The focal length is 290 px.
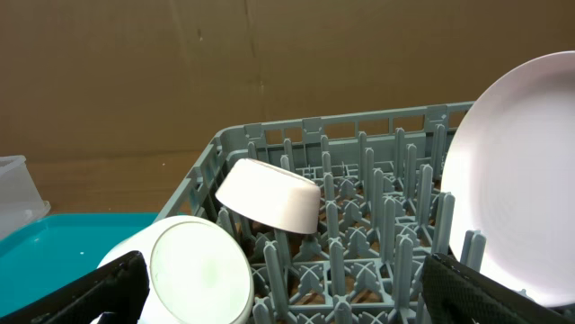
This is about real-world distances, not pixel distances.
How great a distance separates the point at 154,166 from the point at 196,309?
1.680 feet

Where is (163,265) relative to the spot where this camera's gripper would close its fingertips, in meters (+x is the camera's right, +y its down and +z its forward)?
(-0.081, 0.035, 0.099)

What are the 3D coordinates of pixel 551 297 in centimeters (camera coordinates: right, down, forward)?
(18.3, 9.4, 19.8)

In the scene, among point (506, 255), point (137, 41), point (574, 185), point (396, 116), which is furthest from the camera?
point (137, 41)

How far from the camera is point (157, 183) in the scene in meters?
0.564

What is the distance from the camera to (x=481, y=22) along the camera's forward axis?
489mm

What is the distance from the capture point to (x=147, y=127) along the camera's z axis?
0.671 metres

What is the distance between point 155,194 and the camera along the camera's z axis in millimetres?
524

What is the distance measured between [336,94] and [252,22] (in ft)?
0.681

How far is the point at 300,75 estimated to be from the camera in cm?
56.9

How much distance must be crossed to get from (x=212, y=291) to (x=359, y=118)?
33.2 centimetres

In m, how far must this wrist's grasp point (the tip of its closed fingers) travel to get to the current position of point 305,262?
0.230

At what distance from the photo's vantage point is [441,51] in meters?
0.516

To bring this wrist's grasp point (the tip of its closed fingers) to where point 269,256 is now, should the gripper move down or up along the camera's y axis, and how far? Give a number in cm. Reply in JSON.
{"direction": "down", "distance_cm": 4.2}

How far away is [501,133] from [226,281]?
267 mm

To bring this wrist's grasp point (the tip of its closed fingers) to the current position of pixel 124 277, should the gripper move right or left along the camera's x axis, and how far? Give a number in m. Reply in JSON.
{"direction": "left", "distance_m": 0.045}

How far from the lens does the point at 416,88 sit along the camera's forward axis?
55.0 centimetres

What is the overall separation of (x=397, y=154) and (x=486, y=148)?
0.180m

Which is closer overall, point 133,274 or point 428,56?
point 133,274

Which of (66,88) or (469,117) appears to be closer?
(469,117)

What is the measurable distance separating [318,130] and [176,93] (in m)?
0.342

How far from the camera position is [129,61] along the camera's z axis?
1.986 feet

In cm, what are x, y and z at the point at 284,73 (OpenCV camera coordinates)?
(-0.1, -17.1, 57.2)

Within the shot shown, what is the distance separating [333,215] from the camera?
33.8 centimetres

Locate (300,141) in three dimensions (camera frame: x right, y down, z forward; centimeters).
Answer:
(2.6, -3.1, 47.6)

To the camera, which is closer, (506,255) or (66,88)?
(506,255)

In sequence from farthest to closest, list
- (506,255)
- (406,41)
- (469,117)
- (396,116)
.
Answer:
1. (406,41)
2. (396,116)
3. (469,117)
4. (506,255)
